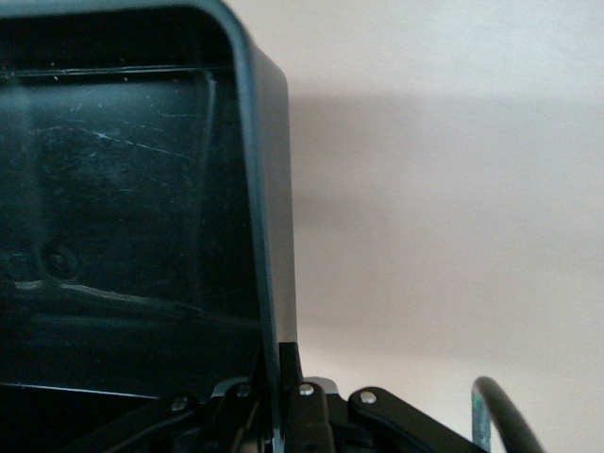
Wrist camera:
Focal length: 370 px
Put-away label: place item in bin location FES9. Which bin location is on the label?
FES9

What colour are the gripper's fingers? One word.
Black

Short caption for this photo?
Gripper at a dark plastic bin

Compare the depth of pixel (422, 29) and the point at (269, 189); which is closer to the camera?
The point at (269, 189)

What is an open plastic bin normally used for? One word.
Storage

